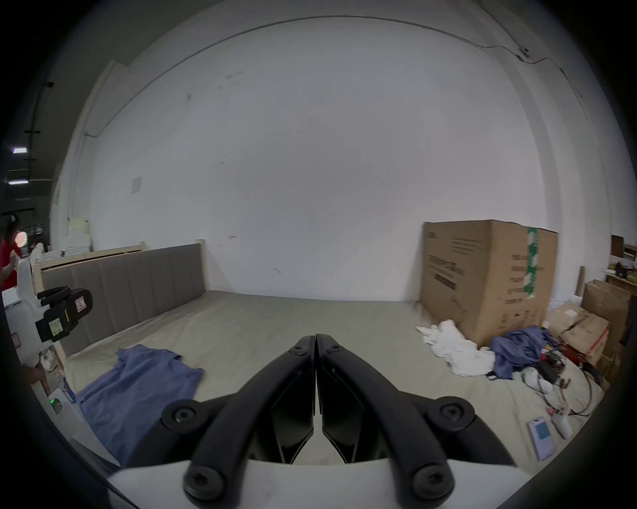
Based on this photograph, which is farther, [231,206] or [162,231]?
[162,231]

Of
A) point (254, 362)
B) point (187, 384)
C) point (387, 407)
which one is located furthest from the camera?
point (254, 362)

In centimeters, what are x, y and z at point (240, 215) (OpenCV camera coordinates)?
(-52.9, -26.3, 118.5)

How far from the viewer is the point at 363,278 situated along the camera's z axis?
1.126 metres

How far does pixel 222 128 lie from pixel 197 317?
1334 mm

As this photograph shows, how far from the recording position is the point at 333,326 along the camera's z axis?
806 mm

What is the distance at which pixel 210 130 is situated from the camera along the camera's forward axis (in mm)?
1127

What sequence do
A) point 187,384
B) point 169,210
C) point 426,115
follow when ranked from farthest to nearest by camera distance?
point 169,210, point 426,115, point 187,384

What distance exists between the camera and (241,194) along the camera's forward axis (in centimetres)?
116.3

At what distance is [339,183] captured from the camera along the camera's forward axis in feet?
3.506

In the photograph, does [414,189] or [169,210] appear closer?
[414,189]

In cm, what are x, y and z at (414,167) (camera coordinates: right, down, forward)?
(59.2, -53.8, 98.5)

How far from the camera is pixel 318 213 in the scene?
111.1cm

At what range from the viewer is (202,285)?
1.204 metres

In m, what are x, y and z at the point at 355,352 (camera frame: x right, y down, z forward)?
(0.132, 0.351, 0.611)

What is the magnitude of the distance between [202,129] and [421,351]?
6.600 feet

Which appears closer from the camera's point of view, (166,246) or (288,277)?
(288,277)

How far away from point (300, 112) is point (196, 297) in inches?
57.23

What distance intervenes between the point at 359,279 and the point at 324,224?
1.306 feet

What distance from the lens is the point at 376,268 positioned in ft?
3.634

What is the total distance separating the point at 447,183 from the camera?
96.3 centimetres

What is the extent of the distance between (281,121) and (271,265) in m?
0.986

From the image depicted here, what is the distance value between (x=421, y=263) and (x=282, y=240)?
0.886 m
